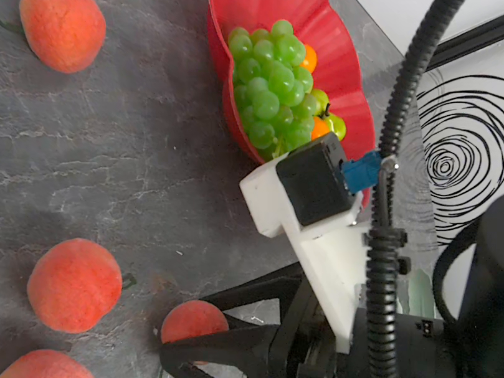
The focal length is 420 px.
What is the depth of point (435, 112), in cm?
86.1
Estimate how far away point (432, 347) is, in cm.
19.8
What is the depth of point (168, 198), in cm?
29.1
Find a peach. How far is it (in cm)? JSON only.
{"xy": [194, 321], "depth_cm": 25.0}
